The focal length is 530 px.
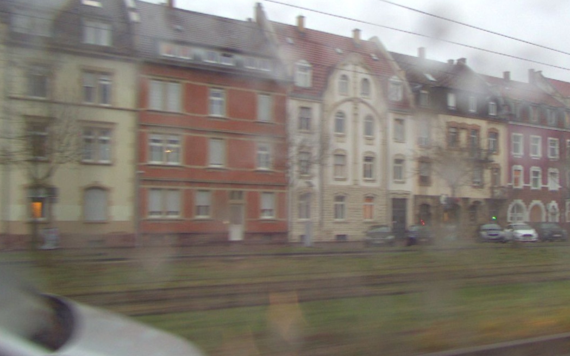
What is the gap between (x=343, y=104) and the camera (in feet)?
143

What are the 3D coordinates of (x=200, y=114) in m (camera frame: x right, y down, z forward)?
(-5.83, -4.22, 38.45)

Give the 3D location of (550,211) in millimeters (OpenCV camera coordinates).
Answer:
(28170, 3313, 54351)

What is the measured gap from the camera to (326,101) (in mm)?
42841

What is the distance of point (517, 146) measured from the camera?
52720mm

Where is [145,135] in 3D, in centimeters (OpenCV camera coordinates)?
(-913, -266, 3665)

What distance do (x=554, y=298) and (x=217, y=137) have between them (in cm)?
3273

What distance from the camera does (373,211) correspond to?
44.2 meters

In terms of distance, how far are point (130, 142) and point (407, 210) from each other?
23.4 meters

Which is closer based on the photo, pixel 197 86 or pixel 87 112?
pixel 87 112

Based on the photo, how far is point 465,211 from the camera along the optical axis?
48.5m

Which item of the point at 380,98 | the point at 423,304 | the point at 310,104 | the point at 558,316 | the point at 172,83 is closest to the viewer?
the point at 558,316

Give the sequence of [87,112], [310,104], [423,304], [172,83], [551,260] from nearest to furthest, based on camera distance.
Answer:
[423,304], [551,260], [87,112], [172,83], [310,104]

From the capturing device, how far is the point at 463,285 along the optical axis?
32.8 feet

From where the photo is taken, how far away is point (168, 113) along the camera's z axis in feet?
123

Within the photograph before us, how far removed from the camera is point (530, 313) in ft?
21.7

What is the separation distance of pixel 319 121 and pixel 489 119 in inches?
750

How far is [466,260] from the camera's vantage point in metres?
17.4

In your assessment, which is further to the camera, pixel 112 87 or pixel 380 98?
pixel 380 98

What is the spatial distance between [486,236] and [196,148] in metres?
21.1

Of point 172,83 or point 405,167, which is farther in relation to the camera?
point 405,167

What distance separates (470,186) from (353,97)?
46.9 feet

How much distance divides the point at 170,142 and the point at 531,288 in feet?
102
